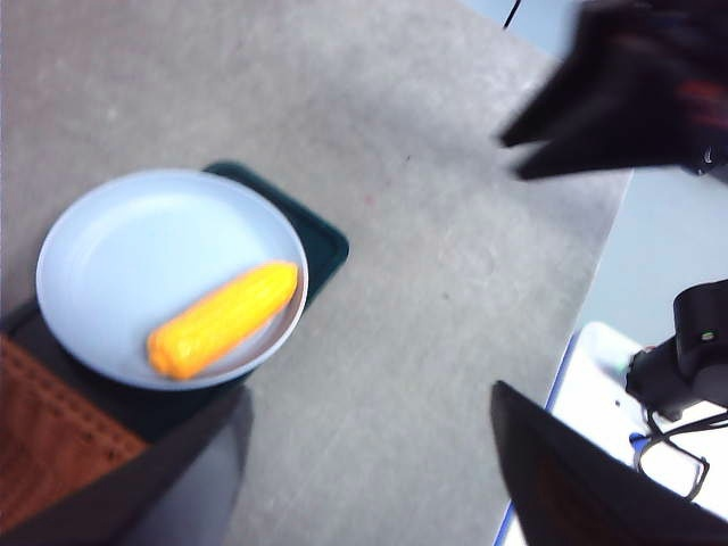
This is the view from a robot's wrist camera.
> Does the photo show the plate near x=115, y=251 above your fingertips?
Yes
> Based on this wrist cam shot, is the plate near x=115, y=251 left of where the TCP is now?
Yes
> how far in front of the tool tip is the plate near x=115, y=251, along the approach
31.0 centimeters
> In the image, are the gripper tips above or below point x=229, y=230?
Below
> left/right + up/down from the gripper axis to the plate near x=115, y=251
21.7 centimeters to the left, 6.5 centimeters down
